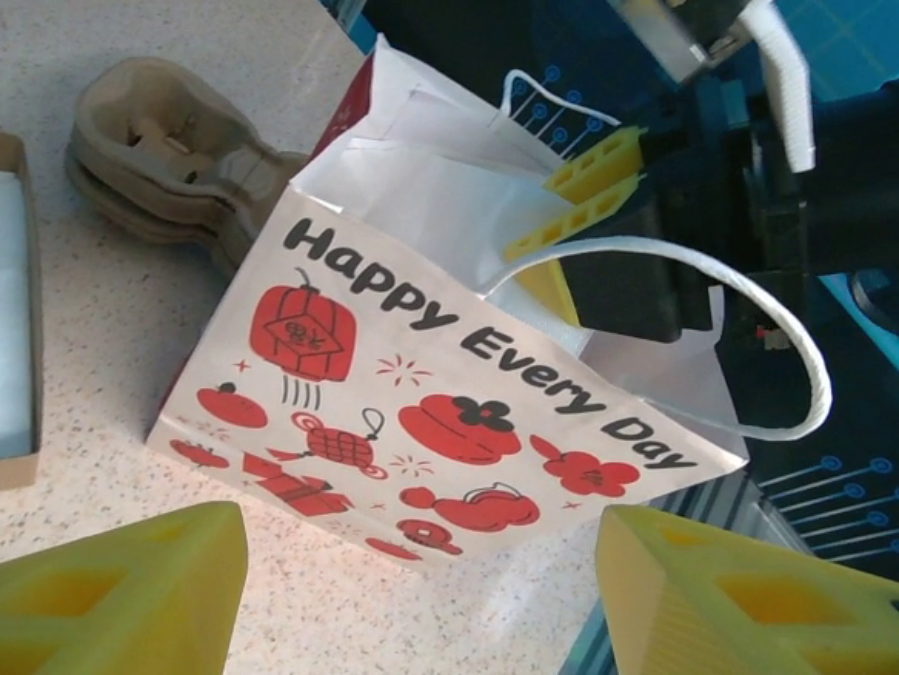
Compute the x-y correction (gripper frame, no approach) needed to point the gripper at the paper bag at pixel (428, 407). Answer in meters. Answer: 0.003 meters right, 0.085 meters down
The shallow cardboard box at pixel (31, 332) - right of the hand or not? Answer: No
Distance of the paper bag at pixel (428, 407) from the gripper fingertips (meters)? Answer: 0.173 meters
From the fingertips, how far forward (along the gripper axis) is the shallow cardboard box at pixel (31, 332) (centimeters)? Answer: 22.7 centimeters
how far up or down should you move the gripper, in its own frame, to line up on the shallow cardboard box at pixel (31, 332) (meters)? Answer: 0.091 meters down
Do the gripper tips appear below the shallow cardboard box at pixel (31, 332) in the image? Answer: Yes
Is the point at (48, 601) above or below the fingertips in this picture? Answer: Below
